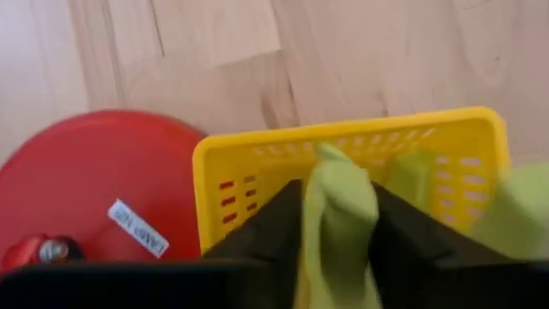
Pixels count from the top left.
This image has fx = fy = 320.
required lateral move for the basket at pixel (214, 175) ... Left.
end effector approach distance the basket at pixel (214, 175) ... 0.007 m.
